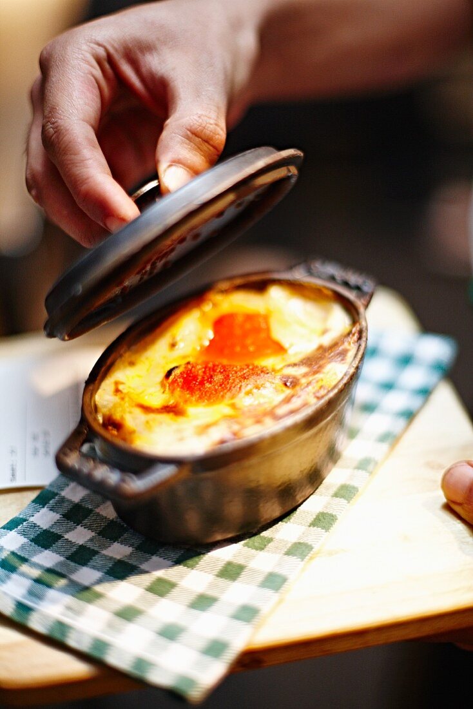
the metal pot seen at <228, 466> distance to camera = 31.8 cm
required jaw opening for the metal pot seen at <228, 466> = 10.8 cm
